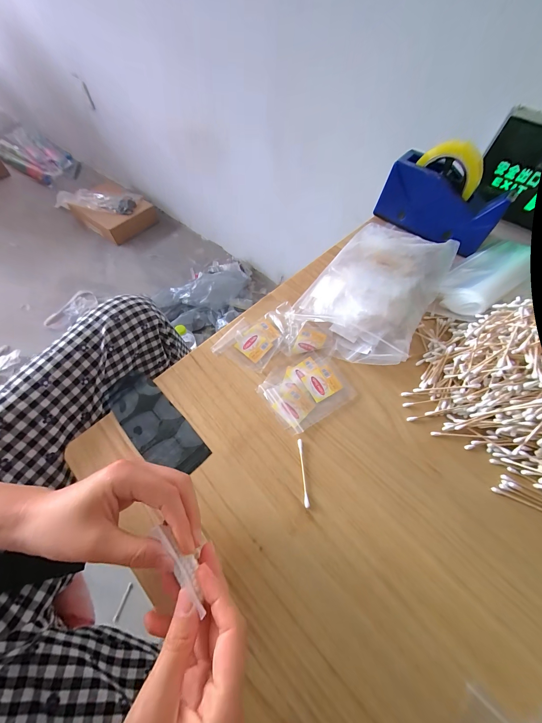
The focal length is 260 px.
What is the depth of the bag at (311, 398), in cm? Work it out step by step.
Edge pixels: (272, 411), (336, 367)
Physical size: about 10.3 cm
Apparent size = sqrt((336 - 272)^2 + (411 - 367)^2) = 78 px
Depth = focal length * physical size / apparent size = 260 * 10.3 / 78 = 34.3 cm
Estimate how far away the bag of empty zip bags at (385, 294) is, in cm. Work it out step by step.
Edge pixels: (400, 230), (339, 358)
Physical size: about 22.3 cm
Apparent size = sqrt((400 - 339)^2 + (358 - 230)^2) = 142 px
Depth = focal length * physical size / apparent size = 260 * 22.3 / 142 = 40.8 cm
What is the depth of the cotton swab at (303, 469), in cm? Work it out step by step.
Edge pixels: (299, 438), (307, 510)
Physical size: about 8.3 cm
Apparent size = sqrt((307 - 299)^2 + (510 - 438)^2) = 72 px
Depth = focal length * physical size / apparent size = 260 * 8.3 / 72 = 30.0 cm
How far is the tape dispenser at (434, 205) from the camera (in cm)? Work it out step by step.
Edge pixels: (392, 166), (503, 216)
Physical size: about 21.2 cm
Apparent size = sqrt((503 - 392)^2 + (216 - 166)^2) = 122 px
Depth = focal length * physical size / apparent size = 260 * 21.2 / 122 = 45.2 cm
